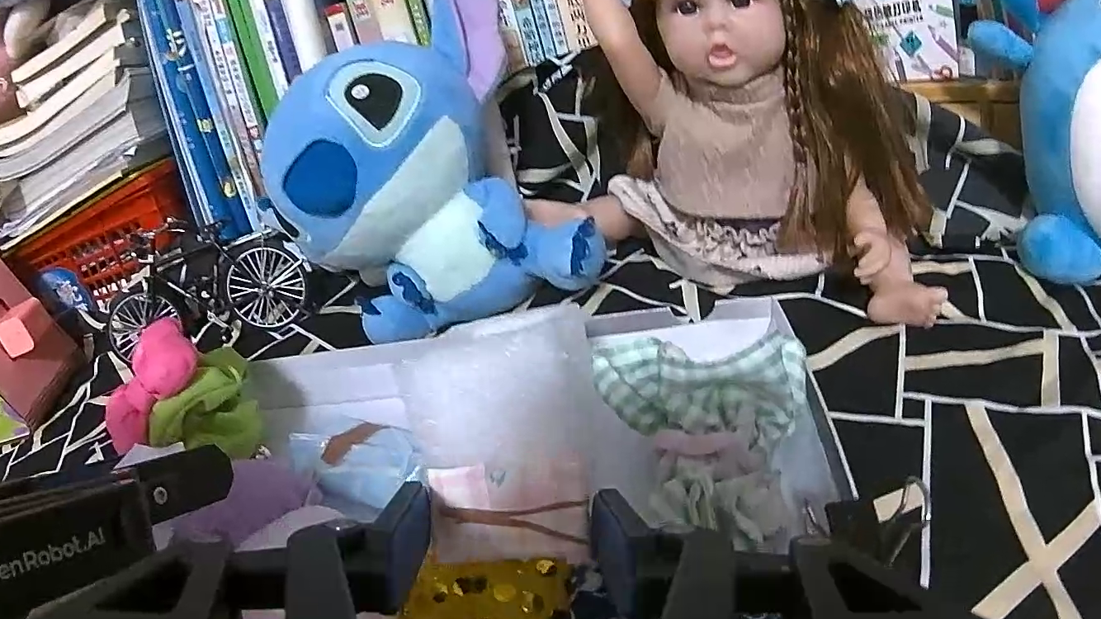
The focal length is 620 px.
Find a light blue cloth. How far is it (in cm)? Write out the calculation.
Pixel: (352, 459)
Opposite edges: (319, 486), (397, 427)
Size in pixels = sqrt((397 - 319)^2 + (486 - 427)^2) = 98 px
True size ≈ 4.5 cm
Distance from the camera = focal length * true size / size in pixels = 620 * 4.5 / 98 = 28.5 cm
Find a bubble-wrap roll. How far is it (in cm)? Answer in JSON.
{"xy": [492, 385], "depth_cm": 16.2}
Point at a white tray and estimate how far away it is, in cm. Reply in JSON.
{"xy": [824, 453], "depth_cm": 18.2}
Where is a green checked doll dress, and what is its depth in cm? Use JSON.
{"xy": [699, 385], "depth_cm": 18.6}
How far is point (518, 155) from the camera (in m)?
0.418
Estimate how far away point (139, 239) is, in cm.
44.2
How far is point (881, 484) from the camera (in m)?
0.199
